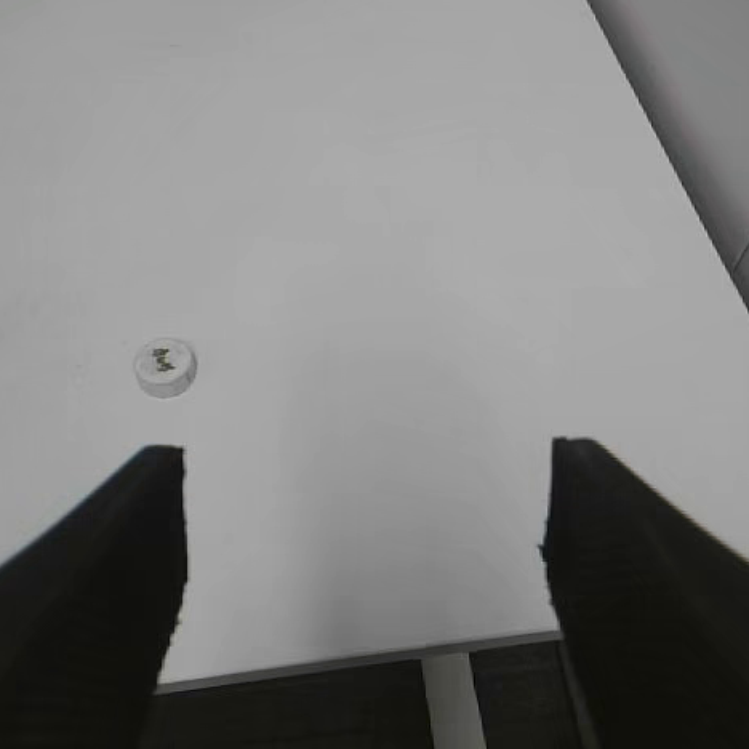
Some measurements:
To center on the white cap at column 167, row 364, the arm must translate left.
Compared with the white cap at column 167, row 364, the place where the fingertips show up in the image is lower.
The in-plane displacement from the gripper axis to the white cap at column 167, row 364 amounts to 0.098 meters to the left and 0.104 meters down.
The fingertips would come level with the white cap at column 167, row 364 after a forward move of 0.258 meters.
